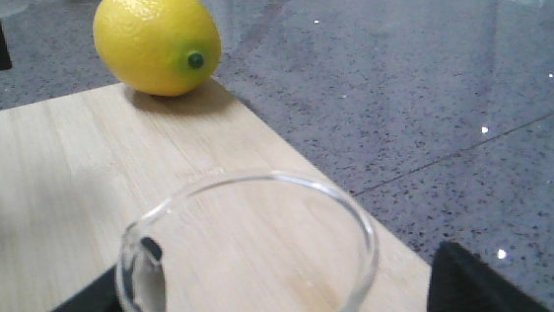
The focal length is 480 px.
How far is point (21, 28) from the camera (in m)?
0.50
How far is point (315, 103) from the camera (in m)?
0.32
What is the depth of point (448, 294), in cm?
10.4
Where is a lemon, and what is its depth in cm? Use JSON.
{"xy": [155, 33], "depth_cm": 25.1}
